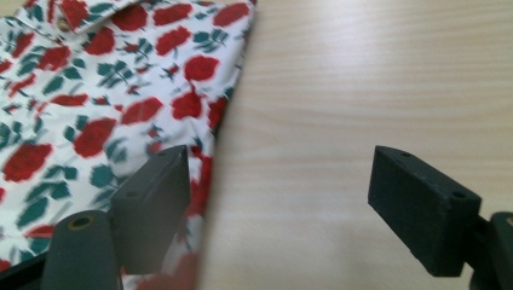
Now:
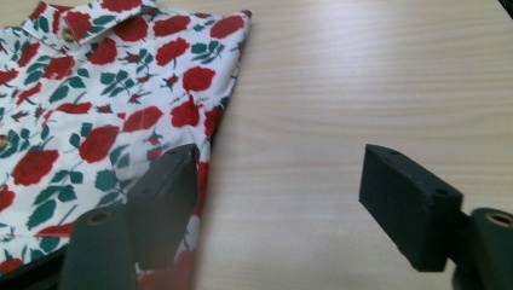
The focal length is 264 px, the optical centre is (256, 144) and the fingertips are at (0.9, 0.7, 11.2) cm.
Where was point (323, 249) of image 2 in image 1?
[339, 252]
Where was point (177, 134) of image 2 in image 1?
[178, 127]
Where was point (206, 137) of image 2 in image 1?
[210, 130]
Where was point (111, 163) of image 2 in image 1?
[107, 158]
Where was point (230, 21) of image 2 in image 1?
[233, 9]
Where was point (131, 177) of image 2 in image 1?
[128, 172]
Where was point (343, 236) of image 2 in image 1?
[359, 237]
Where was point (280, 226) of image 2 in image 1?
[290, 226]
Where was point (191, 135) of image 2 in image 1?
[194, 128]
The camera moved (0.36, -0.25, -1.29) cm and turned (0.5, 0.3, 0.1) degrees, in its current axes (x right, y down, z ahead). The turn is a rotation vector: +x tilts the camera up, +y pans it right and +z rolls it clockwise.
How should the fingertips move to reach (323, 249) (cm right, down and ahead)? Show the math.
In image 1: (339, 252)
Lens distortion: small
Corrected for the turn = (339, 252) rotated by (-0.5, -0.3, -0.1) degrees = (338, 254)
Disparity in x = 338 - 323 = 15 px
Pixels from centre = 338 - 256 = 82 px
Depth = (focal length * move right - pixels from centre * move ahead) / disparity = (264 * 0.36 - 82 * (-1.29)) / 15 = (95.04 - (-105.78)) / 15 = 200.82 / 15 = 13.4 cm
Right of the camera = (x - centre x) * depth / focal length = (323 - 256) * 13.4 / 264 = 3.4 cm
Down from the camera = (y - centre y) * depth / focal length = (249 - 144) * 13.4 / 264 = 5.3 cm
Offset = (right, down, depth) - fingertips = (3.4, 5.3, 13.4) - (0.9, 0.7, 11.2) = (2.5, 4.6, 2.2) cm
Between the fingers? no
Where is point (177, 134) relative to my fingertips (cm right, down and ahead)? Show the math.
In image 1: (178, 127)
Lens distortion: small
Corrected for the turn = (178, 127) rotated by (-0.5, -0.3, -0.1) degrees = (177, 129)
Disparity in y = 129 - 134 = -5 px, too small to triangulate
Depth ~ 17.7 cm
Right of the camera = (x - centre x) * depth / focal length = (177 - 256) * 17.7 / 264 = -5.3 cm
Down from the camera = (y - centre y) * depth / focal length = (134 - 144) * 17.7 / 264 = -0.7 cm
Offset = (right, down, depth) - fingertips = (-5.3, -0.7, 17.7) - (0.9, 0.7, 11.2) = (-6.2, -1.4, 6.5) cm
Between the fingers? no
